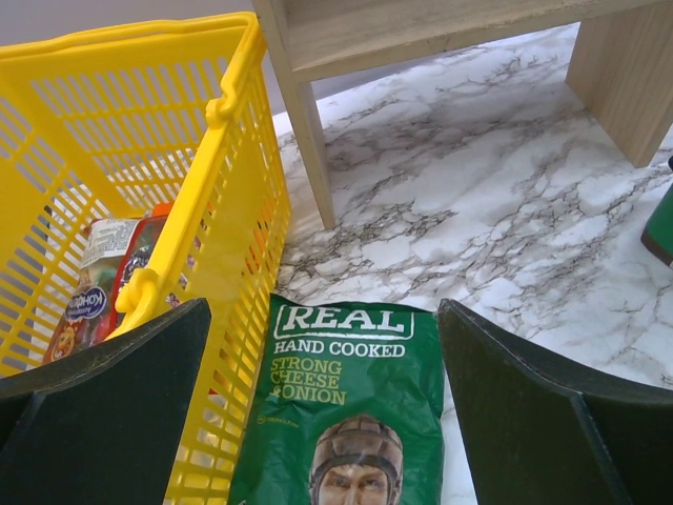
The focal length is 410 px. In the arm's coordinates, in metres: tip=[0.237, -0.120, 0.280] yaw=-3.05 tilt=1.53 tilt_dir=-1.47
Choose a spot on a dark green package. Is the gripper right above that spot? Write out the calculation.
Dark green package: at (344, 431)
Where the gripper would land: (379, 447)
Offset right in the image ~ -0.029 m
Offset up in the image ~ 0.015 m
Image right, in the arm's axes = (cos(yaw), sin(yaw)) = (cos(-3.05), sin(-3.05)) = (-0.996, -0.091)
Image up, in the arm's axes = (-sin(yaw), cos(yaw)) = (0.091, -0.996)
Move = offset right * image right + offset up * image up = -0.029 * (-0.996, -0.091) + 0.015 * (0.091, -0.996) = (0.030, -0.012) m
Target = tip + move = (0.237, -0.120) + (0.030, -0.012) = (0.267, -0.132) m
Length of the move = sqrt(0.030**2 + (-0.012)**2) = 0.032 m
Lined up (within 0.02 m)? 0.032 >= 0.02, so no
